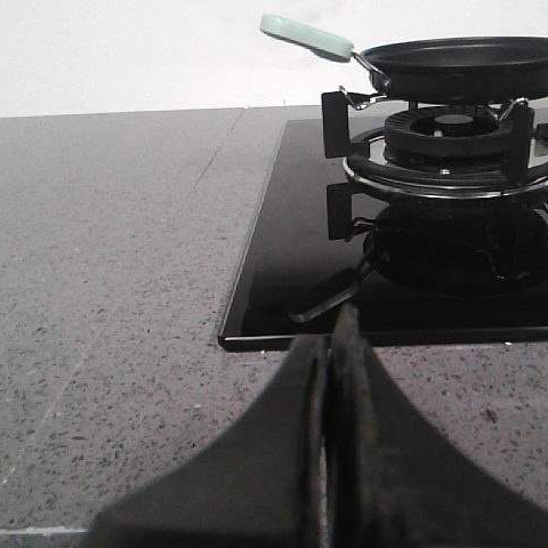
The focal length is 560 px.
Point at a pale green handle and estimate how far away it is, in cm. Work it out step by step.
Position in the image: (285, 29)
Endpoints: (260, 21), (352, 53)
Apparent span = √((352 - 260)² + (53 - 21)²) = 97 px
Actual span ≈ 6.4 cm
Distance = focal length × actual span / apparent span = 560 × 6.4 / 97 = 36.9 cm
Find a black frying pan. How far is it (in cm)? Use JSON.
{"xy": [499, 73], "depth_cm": 35.2}
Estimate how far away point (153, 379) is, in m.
0.233
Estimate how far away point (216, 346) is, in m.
0.251
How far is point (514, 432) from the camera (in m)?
0.198
